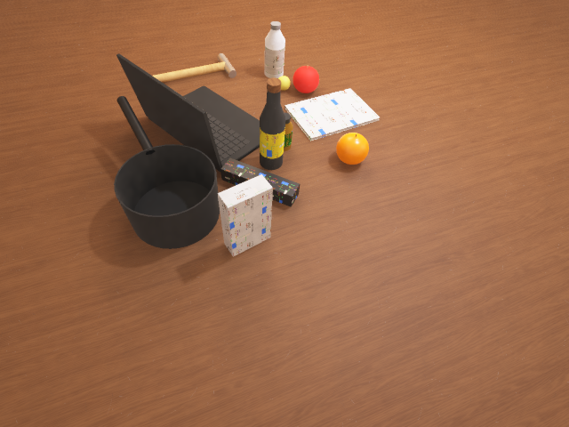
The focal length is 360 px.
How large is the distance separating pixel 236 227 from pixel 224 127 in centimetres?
40.8

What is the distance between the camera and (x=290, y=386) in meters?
0.61

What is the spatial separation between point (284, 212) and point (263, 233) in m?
0.10

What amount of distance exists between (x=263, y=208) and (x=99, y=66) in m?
0.86

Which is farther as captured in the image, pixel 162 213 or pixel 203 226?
pixel 162 213

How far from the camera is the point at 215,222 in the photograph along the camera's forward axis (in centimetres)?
79.6

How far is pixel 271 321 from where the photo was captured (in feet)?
2.21

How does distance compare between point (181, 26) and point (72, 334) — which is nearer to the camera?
point (72, 334)

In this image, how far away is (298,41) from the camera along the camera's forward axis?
4.360 ft

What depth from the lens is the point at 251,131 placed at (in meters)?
0.98

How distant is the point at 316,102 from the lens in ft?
3.56

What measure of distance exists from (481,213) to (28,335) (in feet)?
3.22

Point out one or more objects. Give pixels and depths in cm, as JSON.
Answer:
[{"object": "laptop", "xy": [193, 120], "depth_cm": 78.9}, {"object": "pot", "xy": [167, 190], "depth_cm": 84.9}, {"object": "box", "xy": [245, 172], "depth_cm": 85.3}, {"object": "bottle", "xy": [272, 127], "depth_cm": 80.9}]

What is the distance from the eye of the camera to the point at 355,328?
67.5 cm

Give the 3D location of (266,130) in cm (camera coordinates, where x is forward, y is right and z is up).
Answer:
(81.9, -4.2, 19.0)

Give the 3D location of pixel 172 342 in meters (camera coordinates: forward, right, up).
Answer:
(0.641, -0.201, -0.229)

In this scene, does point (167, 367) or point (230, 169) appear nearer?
point (167, 367)

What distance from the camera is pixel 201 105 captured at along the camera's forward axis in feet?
3.42
